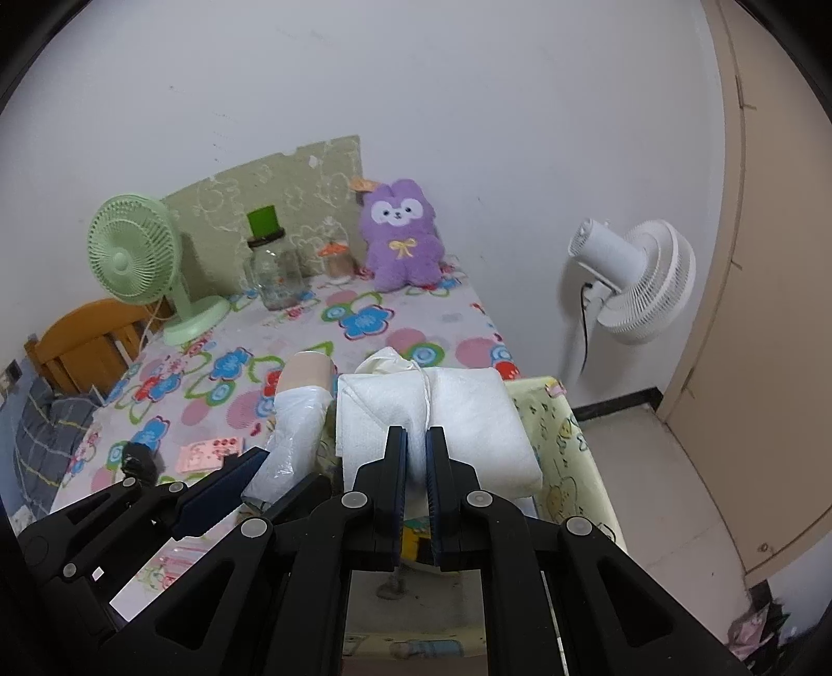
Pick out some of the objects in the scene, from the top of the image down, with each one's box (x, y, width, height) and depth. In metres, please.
- purple plush toy: [360, 179, 85, 113], 0.513 m
- white standing fan: [563, 219, 133, 168], 0.489 m
- glass jar: [244, 229, 61, 81], 0.501 m
- small jar with orange lid: [318, 242, 36, 42], 0.563 m

